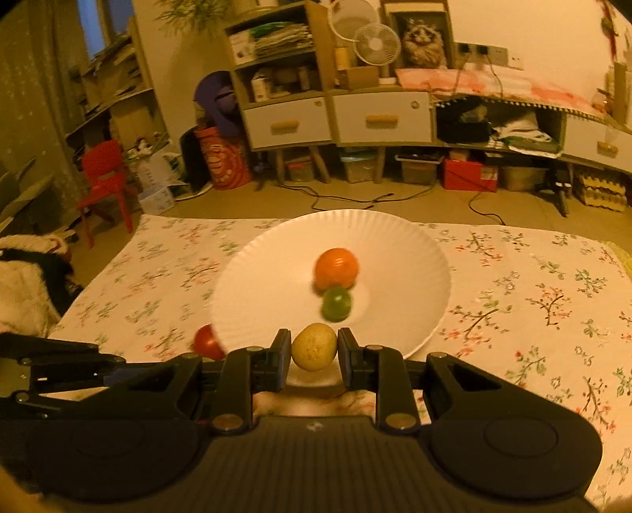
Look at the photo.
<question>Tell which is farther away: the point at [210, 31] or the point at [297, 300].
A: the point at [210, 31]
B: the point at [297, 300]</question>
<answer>A</answer>
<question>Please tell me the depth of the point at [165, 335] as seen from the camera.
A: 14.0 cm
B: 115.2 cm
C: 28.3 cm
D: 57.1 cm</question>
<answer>C</answer>
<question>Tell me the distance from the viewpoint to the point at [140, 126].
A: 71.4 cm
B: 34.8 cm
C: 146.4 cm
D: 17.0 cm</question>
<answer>C</answer>
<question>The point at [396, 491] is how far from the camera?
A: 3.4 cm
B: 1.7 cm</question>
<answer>A</answer>
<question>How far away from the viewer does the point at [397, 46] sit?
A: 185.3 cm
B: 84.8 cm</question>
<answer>B</answer>
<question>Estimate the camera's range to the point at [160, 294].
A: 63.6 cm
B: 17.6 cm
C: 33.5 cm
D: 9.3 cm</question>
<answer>C</answer>
